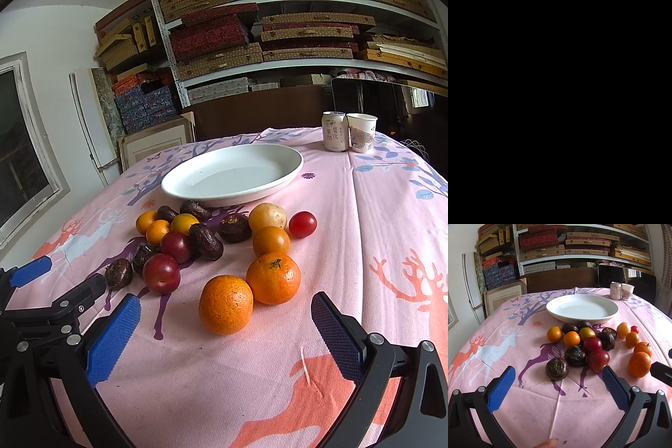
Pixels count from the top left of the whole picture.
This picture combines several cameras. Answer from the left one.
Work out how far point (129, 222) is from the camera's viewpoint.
36.1 cm, roughly.

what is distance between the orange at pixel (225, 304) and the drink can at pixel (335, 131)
~44.0 cm

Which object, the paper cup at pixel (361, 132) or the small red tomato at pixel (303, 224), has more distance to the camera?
the paper cup

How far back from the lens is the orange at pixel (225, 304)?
Approximately 13.6 cm.

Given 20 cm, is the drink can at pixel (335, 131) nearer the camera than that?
No

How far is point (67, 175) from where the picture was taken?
110.2 cm or so.

